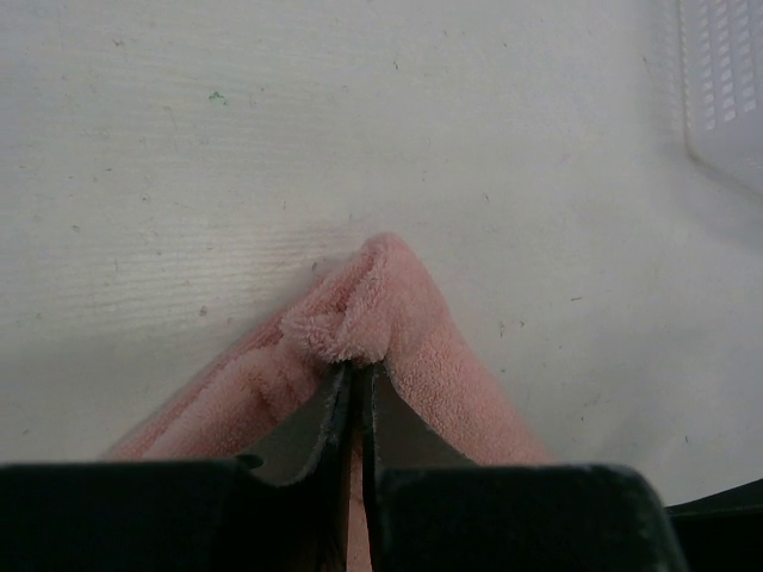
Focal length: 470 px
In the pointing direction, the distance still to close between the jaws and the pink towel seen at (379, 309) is 11 mm.
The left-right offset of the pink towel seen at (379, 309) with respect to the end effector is 5 mm to the right.
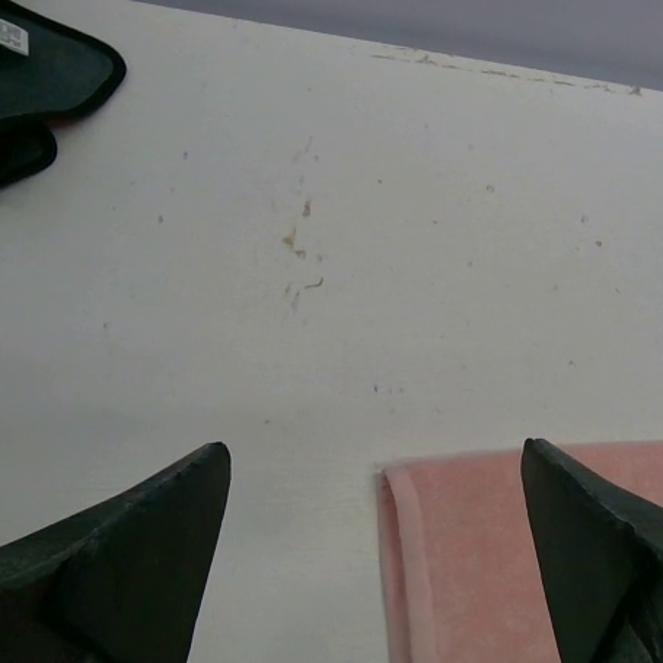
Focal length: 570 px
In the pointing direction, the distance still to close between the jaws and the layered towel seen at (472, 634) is 23 mm.
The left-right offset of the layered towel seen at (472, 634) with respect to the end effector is 48 mm to the right.
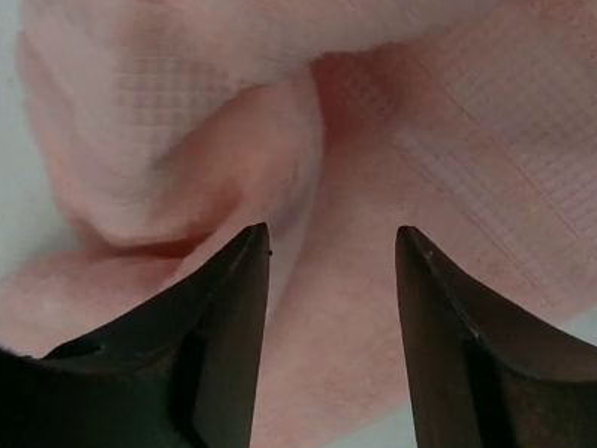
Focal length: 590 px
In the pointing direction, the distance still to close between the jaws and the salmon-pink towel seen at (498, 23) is 52 mm.
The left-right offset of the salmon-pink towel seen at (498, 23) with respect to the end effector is 46 mm to the right.
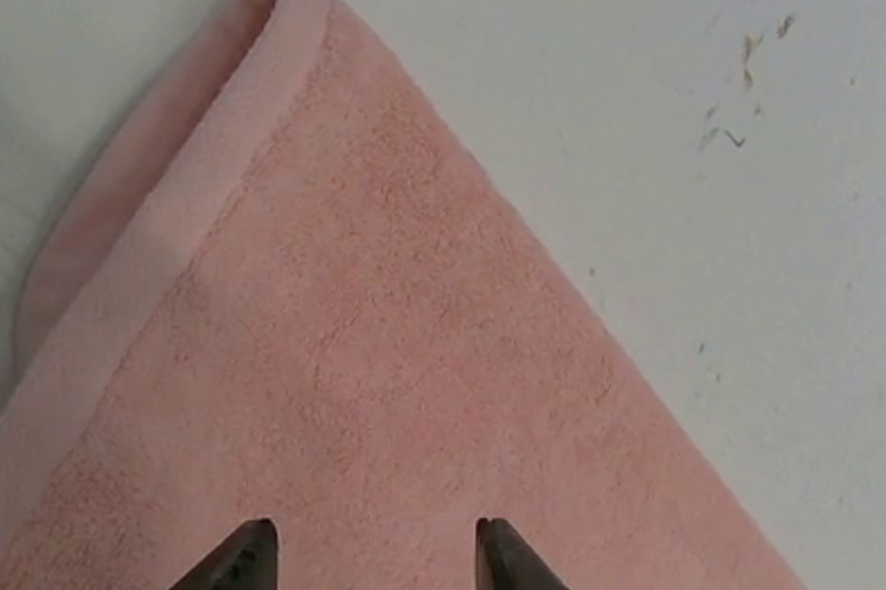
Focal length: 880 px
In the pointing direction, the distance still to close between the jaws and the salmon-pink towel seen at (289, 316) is 93 mm.
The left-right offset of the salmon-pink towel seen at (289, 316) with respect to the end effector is 29 mm to the left.
